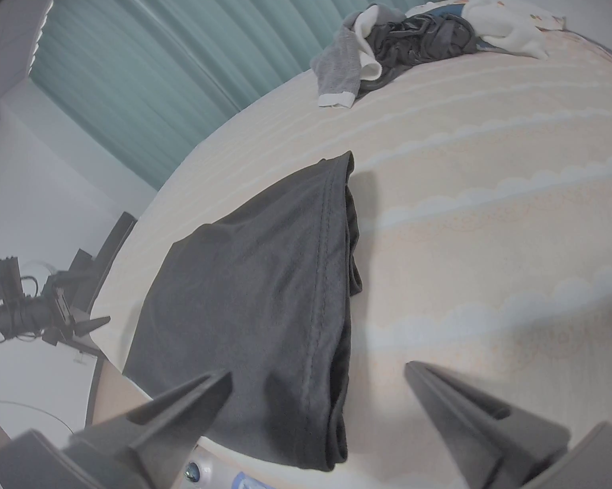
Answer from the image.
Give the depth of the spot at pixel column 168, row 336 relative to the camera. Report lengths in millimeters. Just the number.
173
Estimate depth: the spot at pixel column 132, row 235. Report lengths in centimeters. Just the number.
87.8
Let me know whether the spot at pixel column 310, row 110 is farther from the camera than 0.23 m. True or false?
true
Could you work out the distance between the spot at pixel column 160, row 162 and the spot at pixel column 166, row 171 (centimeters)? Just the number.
13.3
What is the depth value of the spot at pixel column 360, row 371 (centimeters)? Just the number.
8.8
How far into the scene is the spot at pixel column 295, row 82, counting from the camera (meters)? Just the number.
0.778
